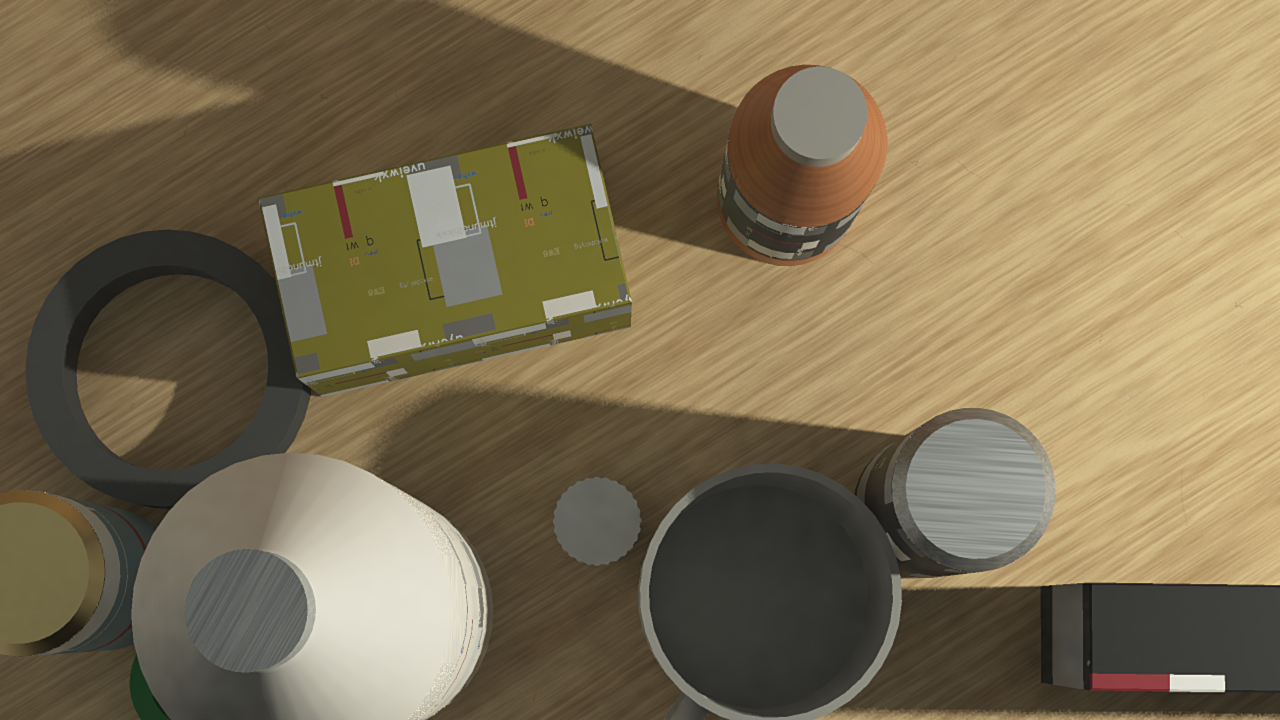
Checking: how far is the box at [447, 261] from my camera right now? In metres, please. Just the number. 0.824
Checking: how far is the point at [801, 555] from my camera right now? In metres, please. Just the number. 0.885
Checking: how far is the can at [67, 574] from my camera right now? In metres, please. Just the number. 0.752
